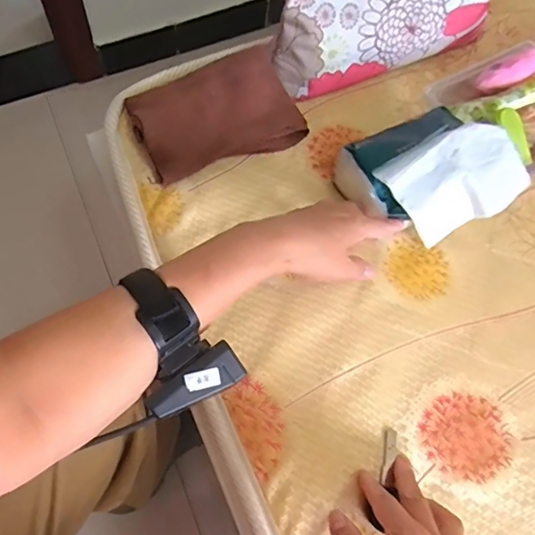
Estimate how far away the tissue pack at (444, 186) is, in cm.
46.4
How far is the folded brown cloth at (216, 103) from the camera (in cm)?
50.9
